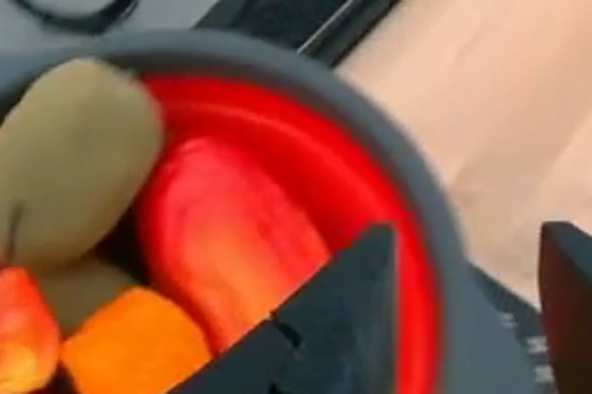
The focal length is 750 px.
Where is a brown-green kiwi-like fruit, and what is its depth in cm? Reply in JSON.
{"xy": [58, 171], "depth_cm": 22.9}
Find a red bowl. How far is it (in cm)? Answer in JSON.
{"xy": [314, 157], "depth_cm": 27.5}
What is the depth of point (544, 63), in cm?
53.5
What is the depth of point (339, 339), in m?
0.070
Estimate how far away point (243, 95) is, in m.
0.276
